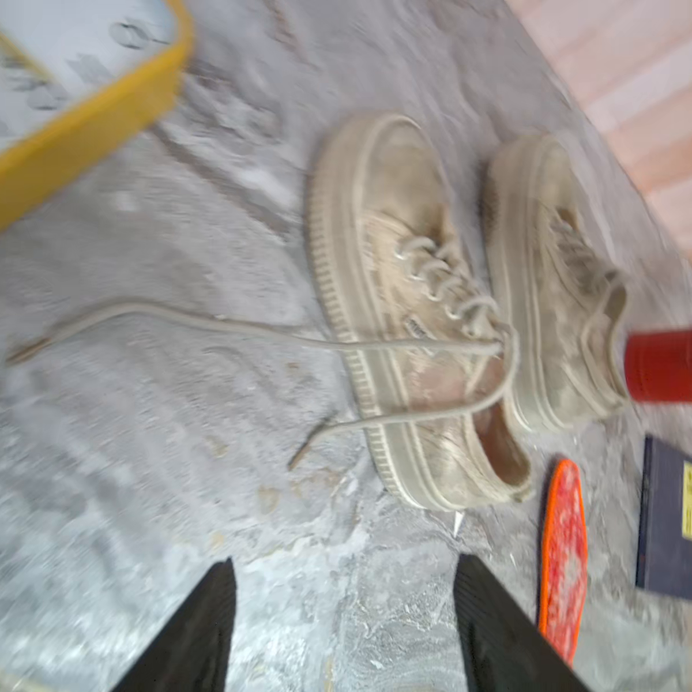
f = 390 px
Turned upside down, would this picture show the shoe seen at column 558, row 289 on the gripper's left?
yes
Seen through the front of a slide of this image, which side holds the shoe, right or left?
right
